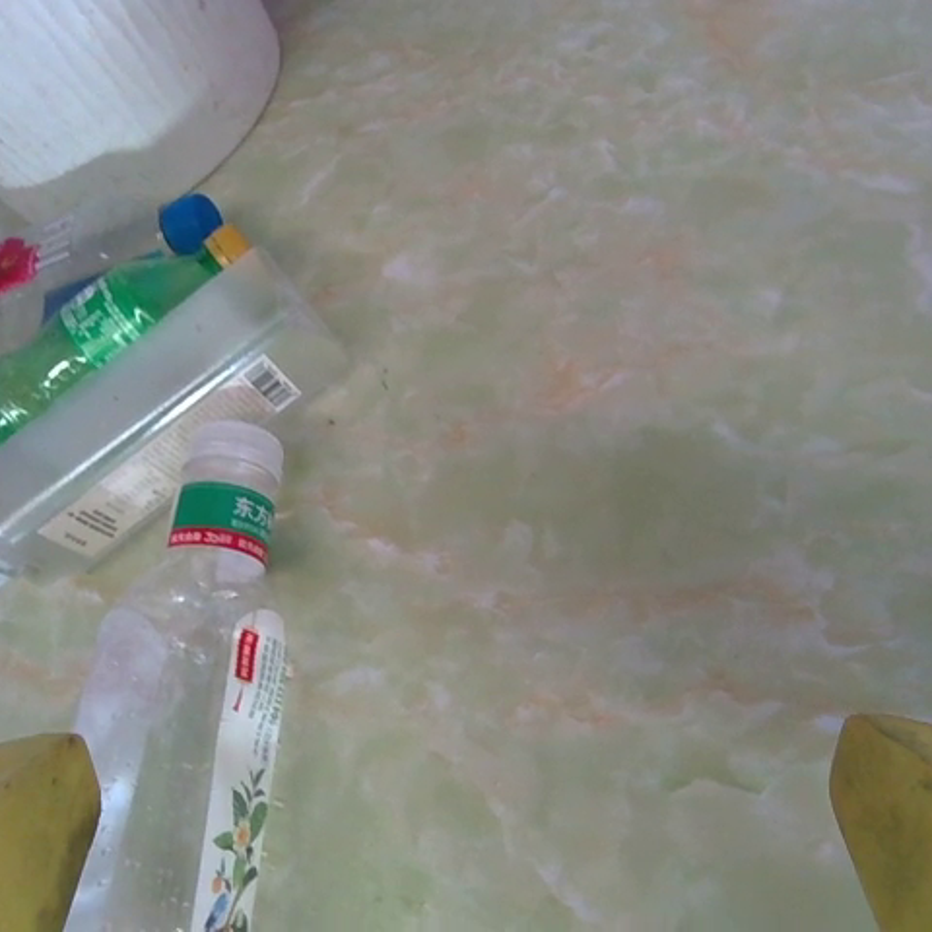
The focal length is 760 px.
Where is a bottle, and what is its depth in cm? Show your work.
Position in the image: (181, 698)
Opposite edges: (92, 668), (282, 692)
Apparent size = √((282 - 92)² + (692 - 668)²) = 192 px
True size ≈ 6.8 cm
Distance = focal length · true size / apparent size = 760 · 6.8 / 192 = 26.9 cm
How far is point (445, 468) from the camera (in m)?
0.32
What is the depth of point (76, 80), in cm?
39.8
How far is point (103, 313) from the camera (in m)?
0.35
